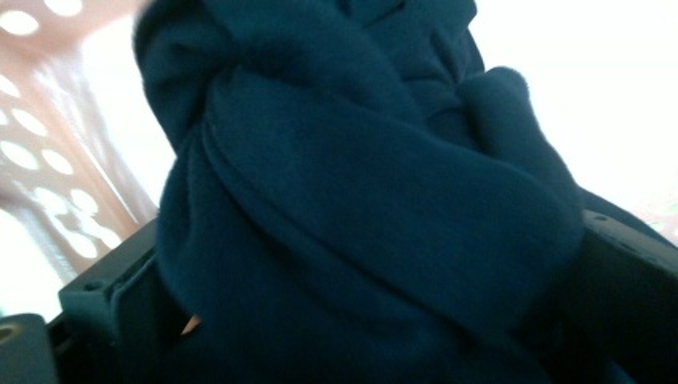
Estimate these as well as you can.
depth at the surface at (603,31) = 0.180 m
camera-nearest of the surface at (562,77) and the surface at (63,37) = the surface at (63,37)
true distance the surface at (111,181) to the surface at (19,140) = 0.035 m
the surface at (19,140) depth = 0.130 m
